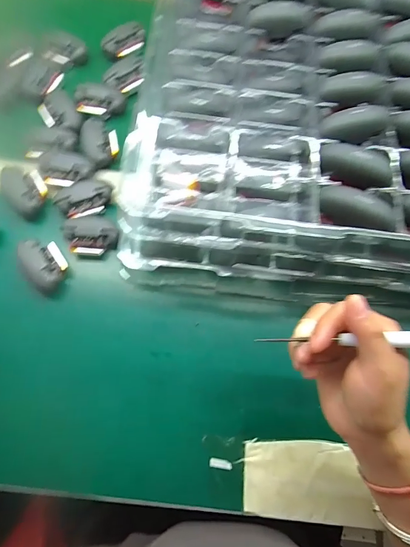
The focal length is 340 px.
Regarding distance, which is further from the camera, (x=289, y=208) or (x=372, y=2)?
(x=372, y=2)

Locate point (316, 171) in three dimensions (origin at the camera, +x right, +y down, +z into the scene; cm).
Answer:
(9.5, -8.7, 29.5)

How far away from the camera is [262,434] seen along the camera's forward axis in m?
0.34

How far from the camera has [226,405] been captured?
0.35 metres

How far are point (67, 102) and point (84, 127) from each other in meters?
0.06

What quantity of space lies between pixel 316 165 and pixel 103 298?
257 mm

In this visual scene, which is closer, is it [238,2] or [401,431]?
[401,431]

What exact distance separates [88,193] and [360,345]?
30.5 centimetres

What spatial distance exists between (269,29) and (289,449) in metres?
0.42

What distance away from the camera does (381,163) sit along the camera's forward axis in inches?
11.23

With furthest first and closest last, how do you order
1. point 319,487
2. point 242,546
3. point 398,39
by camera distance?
1. point 398,39
2. point 319,487
3. point 242,546

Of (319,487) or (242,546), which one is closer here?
(242,546)

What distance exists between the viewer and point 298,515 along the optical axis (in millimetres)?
311

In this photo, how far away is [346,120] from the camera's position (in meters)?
0.30

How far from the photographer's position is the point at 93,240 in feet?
1.20

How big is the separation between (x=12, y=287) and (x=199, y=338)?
0.22 m

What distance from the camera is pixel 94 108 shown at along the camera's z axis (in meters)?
0.43

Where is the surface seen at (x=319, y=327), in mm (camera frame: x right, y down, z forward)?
(80, 37, 239)

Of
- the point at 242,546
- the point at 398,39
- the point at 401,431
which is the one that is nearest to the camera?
the point at 401,431

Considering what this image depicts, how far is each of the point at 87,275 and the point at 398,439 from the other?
1.061 feet

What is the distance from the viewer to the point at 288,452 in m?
0.33

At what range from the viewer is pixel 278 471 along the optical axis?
0.32 metres

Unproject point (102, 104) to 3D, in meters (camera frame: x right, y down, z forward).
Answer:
(-0.128, -0.212, 0.429)
